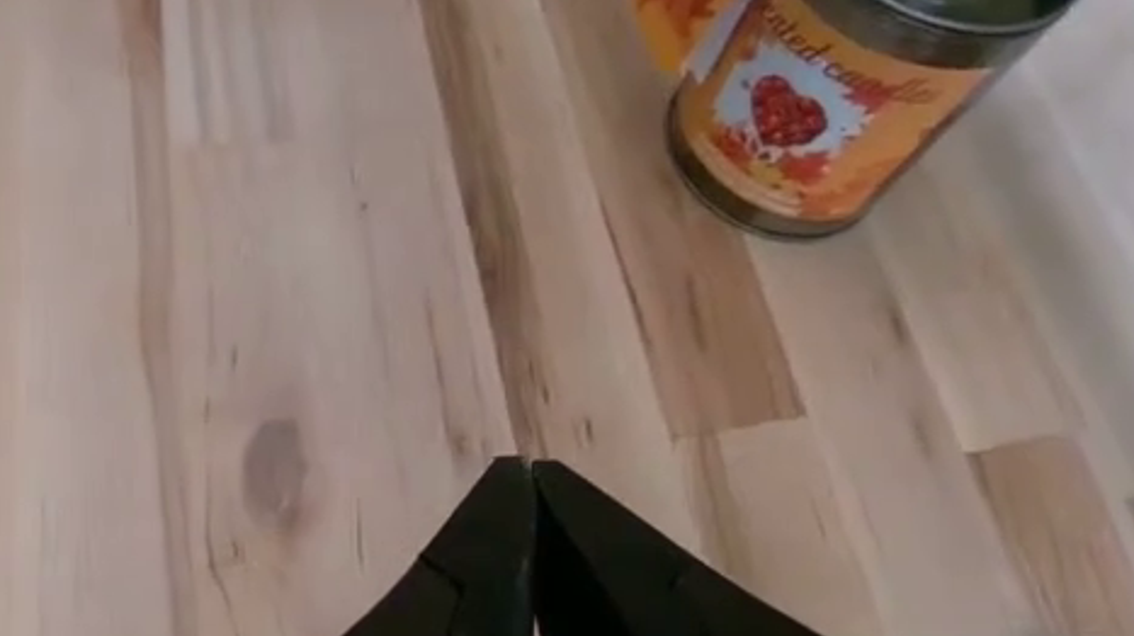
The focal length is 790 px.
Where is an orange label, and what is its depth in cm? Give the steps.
Position in the image: (809, 110)
Opposite edges: (716, 61), (908, 156)
Apparent span = sqrt((908 - 716)**2 + (156 - 61)**2) = 214 px
Real span ~ 5.8 cm
Distance from the camera = focal length * real span / apparent span = 790 * 5.8 / 214 = 21.4 cm
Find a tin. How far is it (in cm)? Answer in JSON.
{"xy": [906, 1], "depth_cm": 17.5}
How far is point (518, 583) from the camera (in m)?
0.070
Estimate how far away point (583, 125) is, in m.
0.263
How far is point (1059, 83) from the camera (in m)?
0.291
